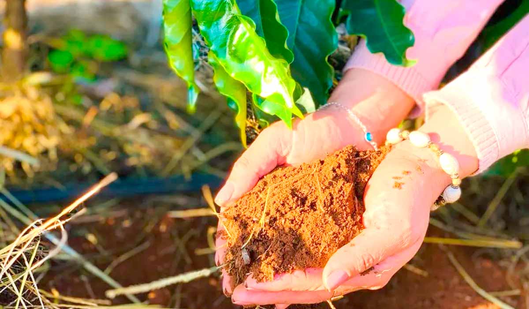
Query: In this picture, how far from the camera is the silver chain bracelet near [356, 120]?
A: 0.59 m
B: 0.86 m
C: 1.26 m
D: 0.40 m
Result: A
